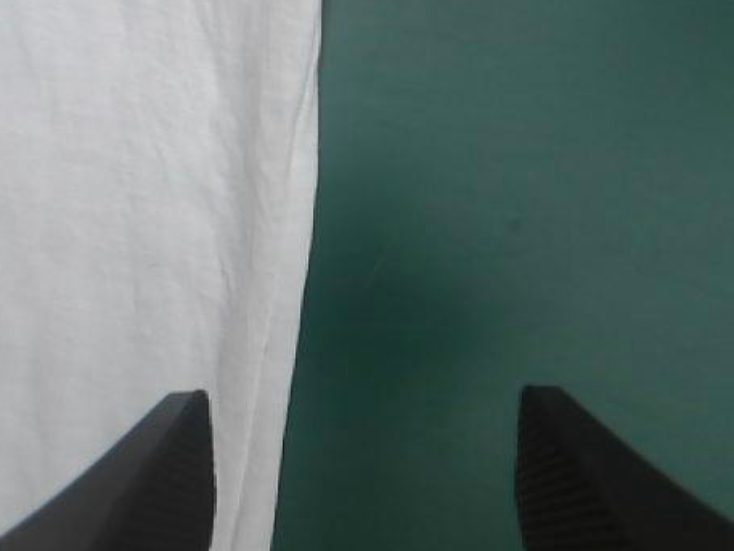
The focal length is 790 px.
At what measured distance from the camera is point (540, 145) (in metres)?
0.217

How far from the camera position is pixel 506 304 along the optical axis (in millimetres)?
220

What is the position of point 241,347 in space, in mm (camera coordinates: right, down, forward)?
(-34, 20, 215)

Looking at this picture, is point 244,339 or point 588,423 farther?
point 244,339

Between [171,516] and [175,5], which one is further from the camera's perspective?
[175,5]

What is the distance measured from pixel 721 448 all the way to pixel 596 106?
0.100m

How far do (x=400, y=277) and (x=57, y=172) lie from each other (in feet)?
0.318

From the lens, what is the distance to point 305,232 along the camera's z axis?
21.5 cm

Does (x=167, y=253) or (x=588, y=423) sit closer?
(x=588, y=423)

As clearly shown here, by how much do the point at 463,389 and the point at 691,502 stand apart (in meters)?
0.134

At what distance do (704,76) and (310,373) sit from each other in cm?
13.4

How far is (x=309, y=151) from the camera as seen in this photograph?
8.44 inches

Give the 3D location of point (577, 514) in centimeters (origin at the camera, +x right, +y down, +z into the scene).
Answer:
(2.5, 2.8, 9.6)

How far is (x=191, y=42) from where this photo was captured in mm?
210

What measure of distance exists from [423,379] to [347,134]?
2.79 inches

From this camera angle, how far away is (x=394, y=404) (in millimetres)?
221

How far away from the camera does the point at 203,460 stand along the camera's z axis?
11.6cm

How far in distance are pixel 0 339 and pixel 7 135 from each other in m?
0.055

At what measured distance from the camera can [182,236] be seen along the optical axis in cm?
21.4

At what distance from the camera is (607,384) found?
22.2 cm

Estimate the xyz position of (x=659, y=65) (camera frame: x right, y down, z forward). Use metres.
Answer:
(0.079, -0.057, 0.217)
